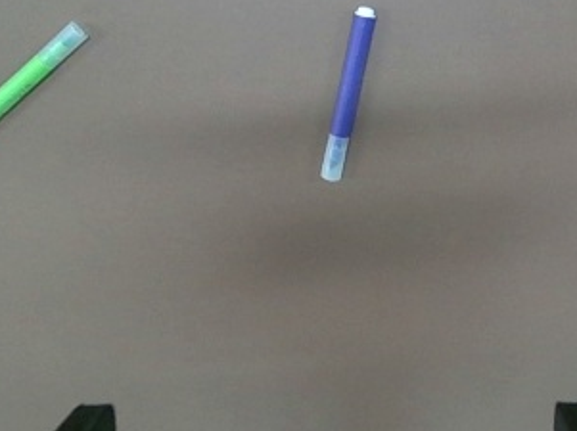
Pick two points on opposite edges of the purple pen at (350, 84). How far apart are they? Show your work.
Physical size ≈ 13.2 cm
Opposite edges: (330, 181), (366, 8)
Size in pixels = √((366 − 330)² + (181 − 8)²) = 177 px
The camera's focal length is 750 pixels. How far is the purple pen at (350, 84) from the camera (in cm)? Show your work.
Depth = focal length × physical size ÷ size in pixels = 750 × 13.2 ÷ 177 = 55.9 cm
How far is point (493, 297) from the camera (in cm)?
59.9
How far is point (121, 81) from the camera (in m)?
0.547
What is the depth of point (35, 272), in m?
0.584
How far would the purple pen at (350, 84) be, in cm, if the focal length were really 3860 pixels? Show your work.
Depth = focal length × physical size ÷ size in pixels = 3860 × 13.2 ÷ 177 = 287.9 cm
